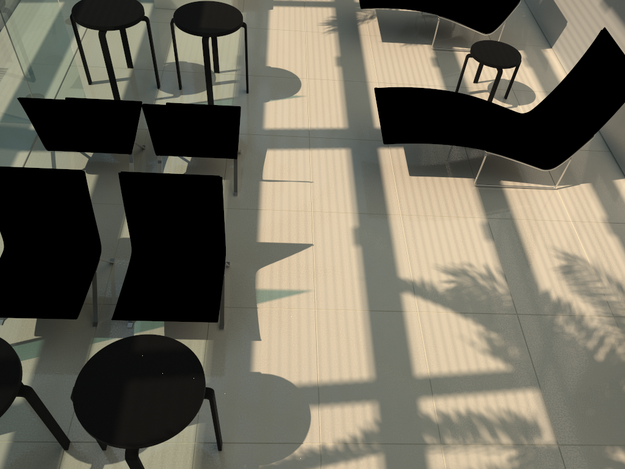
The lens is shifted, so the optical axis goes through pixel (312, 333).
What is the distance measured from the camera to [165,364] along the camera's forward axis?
9.58 ft

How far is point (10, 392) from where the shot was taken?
108 inches

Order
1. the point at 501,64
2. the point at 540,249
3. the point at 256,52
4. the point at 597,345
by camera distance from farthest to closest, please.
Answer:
the point at 256,52
the point at 501,64
the point at 540,249
the point at 597,345

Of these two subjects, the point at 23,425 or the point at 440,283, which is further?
the point at 440,283

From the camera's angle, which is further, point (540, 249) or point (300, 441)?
point (540, 249)

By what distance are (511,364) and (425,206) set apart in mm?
1793

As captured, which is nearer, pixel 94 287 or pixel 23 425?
pixel 23 425

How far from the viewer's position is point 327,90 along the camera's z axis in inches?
238

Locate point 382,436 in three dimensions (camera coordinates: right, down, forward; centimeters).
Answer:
(48, 70, 360)

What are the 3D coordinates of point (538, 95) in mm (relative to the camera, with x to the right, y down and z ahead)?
(2689, -2829, 6327)

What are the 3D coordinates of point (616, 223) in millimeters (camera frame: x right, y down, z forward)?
(2902, -1052, 5076)

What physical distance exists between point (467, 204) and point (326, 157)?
1.47 metres

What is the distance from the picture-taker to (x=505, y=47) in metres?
5.89

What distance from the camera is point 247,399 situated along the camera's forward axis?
3.69 metres

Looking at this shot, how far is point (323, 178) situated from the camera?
5151 millimetres

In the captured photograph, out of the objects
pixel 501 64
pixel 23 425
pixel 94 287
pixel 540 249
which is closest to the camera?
pixel 23 425

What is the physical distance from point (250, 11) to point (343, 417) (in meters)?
6.00

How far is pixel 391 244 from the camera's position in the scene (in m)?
4.69

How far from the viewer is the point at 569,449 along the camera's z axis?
3.65m

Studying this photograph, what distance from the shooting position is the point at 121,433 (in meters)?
2.67

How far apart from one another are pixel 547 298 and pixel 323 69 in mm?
3871

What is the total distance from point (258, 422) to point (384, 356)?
107 centimetres

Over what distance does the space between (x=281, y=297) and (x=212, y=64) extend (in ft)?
11.8
